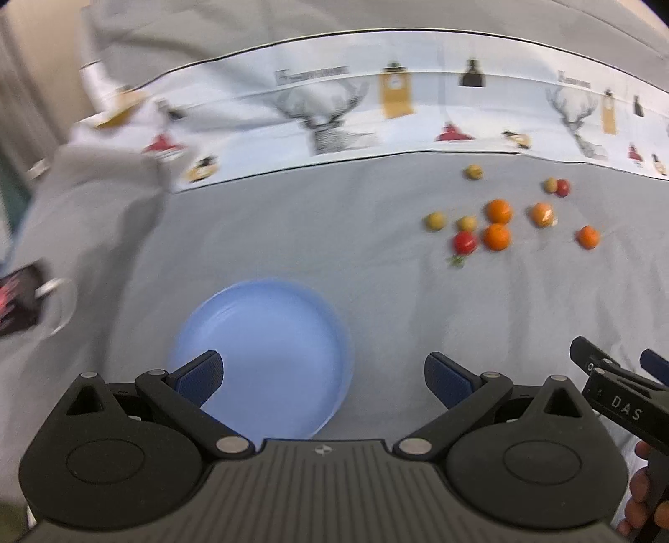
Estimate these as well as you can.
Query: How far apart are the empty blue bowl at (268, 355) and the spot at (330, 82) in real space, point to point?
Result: It comes to 48.0 centimeters.
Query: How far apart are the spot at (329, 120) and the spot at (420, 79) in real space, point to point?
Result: It comes to 19.9 centimeters.
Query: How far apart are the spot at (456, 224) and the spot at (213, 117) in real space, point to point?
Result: It comes to 46.9 centimeters.
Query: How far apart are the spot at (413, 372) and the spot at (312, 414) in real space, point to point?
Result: It comes to 11.4 centimeters.
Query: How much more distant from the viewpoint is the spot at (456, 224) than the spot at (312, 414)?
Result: Around 12.0 centimeters, I think.
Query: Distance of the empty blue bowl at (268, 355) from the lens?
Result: Approximately 32.9 centimeters.
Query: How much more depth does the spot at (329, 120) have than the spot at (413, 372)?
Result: The spot at (329, 120) sits 23.2 centimeters further back.
